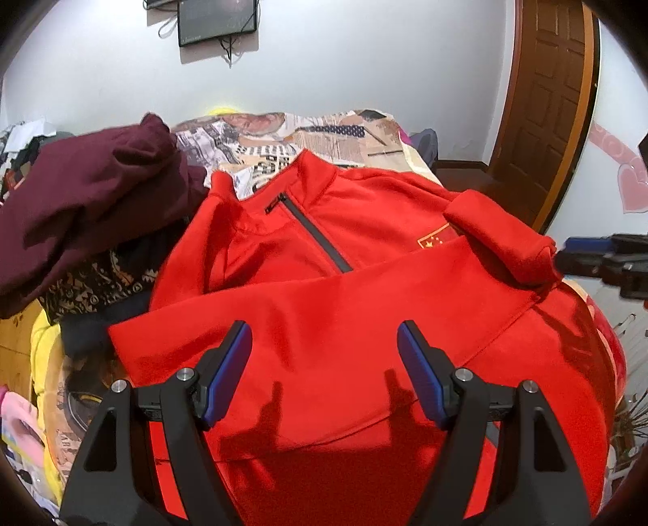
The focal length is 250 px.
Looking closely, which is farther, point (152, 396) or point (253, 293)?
point (253, 293)

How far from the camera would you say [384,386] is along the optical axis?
15.4 centimetres

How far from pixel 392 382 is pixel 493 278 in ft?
0.439

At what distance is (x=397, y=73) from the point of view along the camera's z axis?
3.672 feet

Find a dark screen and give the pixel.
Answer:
(216, 18)

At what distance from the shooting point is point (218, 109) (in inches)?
40.73

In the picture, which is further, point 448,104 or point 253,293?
point 448,104

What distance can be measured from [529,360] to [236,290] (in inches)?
9.96

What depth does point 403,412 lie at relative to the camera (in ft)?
0.459

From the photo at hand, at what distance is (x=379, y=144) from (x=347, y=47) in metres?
0.875

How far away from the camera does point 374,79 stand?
113.0 cm

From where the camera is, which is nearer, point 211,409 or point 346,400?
point 211,409

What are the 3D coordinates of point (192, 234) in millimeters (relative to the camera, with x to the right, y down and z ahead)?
(-125, -26, 211)

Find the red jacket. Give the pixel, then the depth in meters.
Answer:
(324,323), 0.206 meters

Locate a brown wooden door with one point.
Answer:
(551, 105)

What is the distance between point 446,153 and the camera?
64.63 inches

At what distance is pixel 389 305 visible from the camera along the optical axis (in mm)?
204

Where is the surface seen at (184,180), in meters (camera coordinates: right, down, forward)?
(-0.137, -0.079, 0.206)

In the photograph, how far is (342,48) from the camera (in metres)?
0.958

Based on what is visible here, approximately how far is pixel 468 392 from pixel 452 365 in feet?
0.055

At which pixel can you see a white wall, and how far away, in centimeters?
(364, 60), 103.6 centimeters
